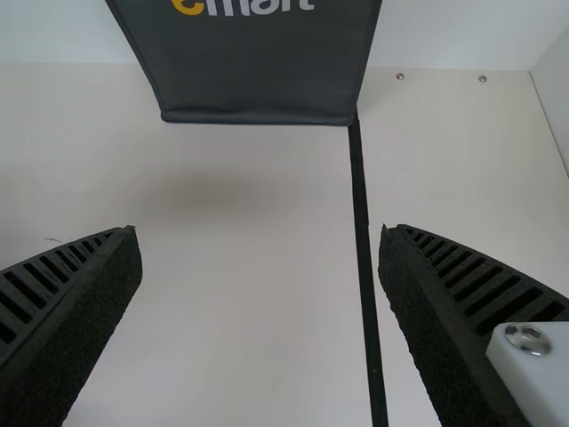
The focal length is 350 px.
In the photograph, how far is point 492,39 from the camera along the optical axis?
532 mm

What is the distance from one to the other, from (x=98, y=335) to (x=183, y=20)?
0.387 metres

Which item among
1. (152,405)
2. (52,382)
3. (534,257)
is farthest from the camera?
(534,257)

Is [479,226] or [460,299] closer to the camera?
[460,299]

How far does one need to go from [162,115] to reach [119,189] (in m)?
0.131

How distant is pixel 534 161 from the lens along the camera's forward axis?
1.675 ft

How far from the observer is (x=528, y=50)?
0.548 m

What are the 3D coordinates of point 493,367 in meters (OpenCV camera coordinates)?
(0.037, 0.028, 0.062)

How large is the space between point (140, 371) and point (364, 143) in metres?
0.417

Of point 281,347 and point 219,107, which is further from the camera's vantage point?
point 219,107

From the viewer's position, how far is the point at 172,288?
16.74 inches

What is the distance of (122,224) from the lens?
459mm

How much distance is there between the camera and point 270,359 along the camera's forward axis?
0.394 m

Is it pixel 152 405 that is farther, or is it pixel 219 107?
pixel 219 107

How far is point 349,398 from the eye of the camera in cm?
37.9

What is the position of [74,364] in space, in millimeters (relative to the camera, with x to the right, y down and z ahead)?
(-46, 33, 75)

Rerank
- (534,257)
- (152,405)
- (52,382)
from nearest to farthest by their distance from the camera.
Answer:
(52,382) < (152,405) < (534,257)

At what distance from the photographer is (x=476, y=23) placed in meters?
0.509

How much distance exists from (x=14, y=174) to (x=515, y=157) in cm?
72.4

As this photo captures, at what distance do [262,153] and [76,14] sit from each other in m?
0.339

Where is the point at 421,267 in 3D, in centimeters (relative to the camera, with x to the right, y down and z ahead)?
(3.5, 1.4, 9.0)

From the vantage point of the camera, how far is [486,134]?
52.9 centimetres

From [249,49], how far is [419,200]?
0.973 feet
